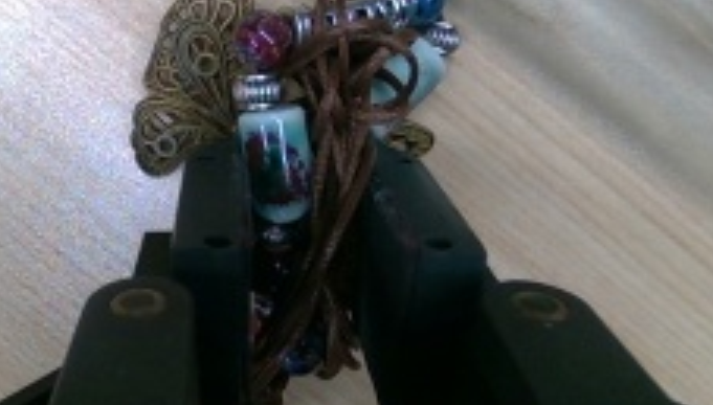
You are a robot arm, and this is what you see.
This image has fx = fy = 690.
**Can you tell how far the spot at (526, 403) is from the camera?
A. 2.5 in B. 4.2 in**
A

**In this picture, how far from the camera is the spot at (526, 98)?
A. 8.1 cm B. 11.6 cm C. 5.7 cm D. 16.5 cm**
B

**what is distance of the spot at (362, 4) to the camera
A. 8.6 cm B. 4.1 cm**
A

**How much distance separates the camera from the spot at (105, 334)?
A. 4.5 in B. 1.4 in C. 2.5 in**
C

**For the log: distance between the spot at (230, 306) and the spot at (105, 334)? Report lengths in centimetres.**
1.5 cm

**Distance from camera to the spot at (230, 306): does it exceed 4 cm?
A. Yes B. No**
A

